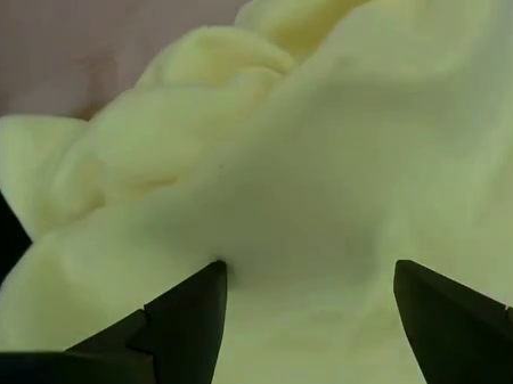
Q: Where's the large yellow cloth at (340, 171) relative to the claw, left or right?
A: From the hand's current position, the large yellow cloth at (340, 171) is to the right.
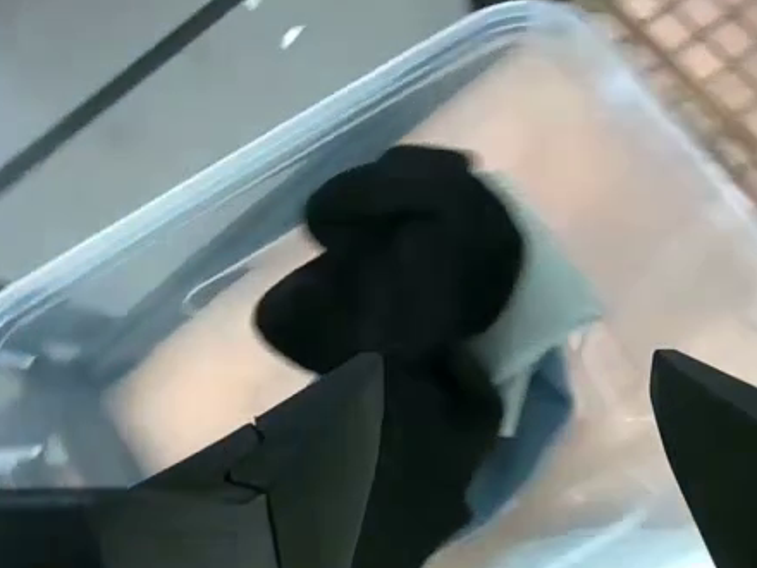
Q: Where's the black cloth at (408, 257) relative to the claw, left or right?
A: From the hand's current position, the black cloth at (408, 257) is to the left.
